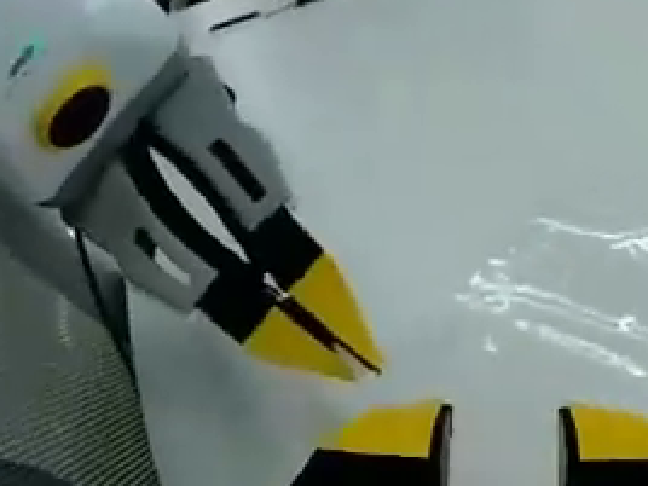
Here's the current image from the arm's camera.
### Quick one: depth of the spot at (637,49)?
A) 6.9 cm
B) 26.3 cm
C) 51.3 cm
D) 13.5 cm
C

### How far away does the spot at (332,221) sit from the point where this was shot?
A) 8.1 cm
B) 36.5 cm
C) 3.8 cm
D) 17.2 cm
B

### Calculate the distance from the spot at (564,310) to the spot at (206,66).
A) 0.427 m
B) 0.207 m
B

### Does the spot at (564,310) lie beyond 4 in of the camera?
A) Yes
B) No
A

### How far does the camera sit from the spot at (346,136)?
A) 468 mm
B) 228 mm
A

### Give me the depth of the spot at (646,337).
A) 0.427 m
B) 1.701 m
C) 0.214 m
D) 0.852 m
C

